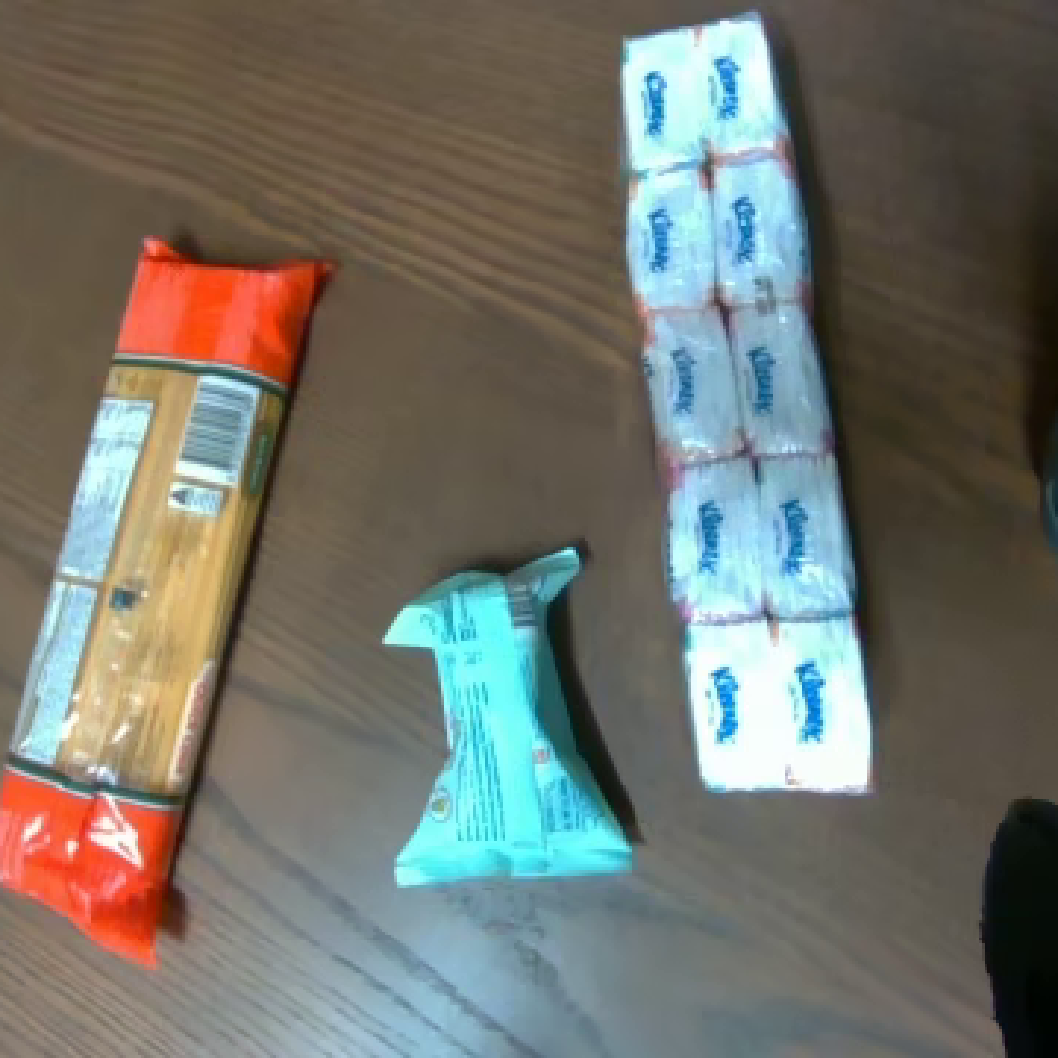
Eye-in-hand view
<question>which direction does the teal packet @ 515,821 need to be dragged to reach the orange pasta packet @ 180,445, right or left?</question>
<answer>Left</answer>
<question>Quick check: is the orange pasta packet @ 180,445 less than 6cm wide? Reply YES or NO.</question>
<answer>NO</answer>
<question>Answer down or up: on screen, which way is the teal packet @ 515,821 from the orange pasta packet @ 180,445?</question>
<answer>Down</answer>
